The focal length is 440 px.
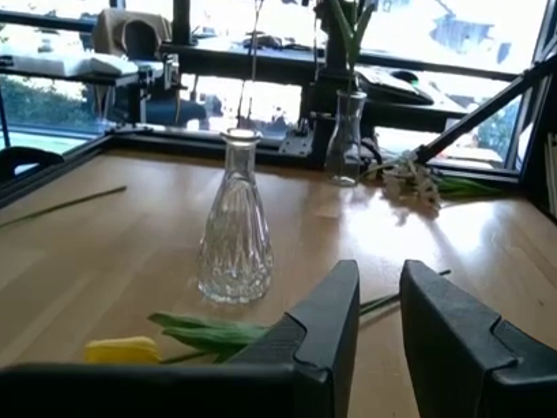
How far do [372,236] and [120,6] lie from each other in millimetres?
3453

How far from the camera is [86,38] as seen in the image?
11.590 ft

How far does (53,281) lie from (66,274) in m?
0.012

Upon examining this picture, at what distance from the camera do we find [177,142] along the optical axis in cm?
78.6

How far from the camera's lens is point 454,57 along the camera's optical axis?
3.393 m

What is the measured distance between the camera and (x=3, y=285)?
0.399 m

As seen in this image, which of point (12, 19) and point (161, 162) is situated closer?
point (161, 162)

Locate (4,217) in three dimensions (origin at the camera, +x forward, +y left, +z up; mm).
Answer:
(515, 290, -8)

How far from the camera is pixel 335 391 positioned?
6.1 cm

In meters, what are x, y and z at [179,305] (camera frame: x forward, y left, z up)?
(0.388, 0.081, -0.081)

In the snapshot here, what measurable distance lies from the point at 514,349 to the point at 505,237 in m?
0.571

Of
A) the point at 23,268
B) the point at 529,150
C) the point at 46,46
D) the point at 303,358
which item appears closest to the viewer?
the point at 303,358

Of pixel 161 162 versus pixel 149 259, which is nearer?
pixel 149 259

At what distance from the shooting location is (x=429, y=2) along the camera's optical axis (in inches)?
128.26

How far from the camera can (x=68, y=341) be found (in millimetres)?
341

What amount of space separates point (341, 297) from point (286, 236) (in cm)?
44.0

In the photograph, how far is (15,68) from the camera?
1.996m

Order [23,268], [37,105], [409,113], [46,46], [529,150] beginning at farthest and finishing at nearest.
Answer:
[37,105]
[46,46]
[409,113]
[529,150]
[23,268]

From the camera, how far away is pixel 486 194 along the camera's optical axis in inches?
28.02

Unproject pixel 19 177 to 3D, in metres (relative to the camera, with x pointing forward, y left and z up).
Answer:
(0.592, 0.316, 0.039)

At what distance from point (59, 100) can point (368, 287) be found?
139.29 inches

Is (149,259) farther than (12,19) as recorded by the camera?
No

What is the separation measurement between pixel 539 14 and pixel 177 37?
326.1cm
